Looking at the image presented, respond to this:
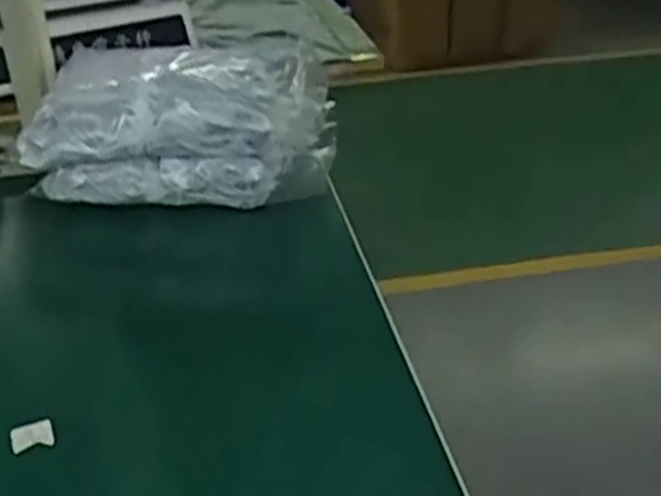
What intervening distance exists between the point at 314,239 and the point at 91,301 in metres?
0.276

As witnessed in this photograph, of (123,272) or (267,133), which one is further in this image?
(123,272)

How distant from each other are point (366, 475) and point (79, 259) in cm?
40.1

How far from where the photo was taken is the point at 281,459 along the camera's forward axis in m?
0.885

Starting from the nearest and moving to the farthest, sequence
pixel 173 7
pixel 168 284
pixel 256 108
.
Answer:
pixel 256 108 < pixel 168 284 < pixel 173 7

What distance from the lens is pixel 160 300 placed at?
0.886 metres

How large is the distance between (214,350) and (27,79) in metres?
0.401

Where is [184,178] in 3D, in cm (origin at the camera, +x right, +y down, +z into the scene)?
(-15.8, -7.5, 85.2)

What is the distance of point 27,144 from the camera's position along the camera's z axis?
2.767ft

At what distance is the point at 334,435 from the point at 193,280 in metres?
0.229

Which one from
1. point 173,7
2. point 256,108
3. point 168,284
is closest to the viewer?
point 256,108

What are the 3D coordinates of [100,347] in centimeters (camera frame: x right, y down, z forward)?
(-26.0, 11.3, 89.2)

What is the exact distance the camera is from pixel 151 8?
1.089 meters

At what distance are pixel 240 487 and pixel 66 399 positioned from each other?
22.3 cm

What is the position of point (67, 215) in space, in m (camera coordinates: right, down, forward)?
(-0.294, -0.036, 0.880)

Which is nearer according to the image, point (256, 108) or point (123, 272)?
point (256, 108)

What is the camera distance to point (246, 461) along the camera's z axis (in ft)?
2.936

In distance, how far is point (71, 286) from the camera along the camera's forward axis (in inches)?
34.98

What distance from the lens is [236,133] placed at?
815mm

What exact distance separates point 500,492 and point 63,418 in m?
1.310

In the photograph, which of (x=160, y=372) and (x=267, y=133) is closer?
(x=267, y=133)

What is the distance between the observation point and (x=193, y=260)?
871 millimetres

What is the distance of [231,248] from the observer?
2.813ft
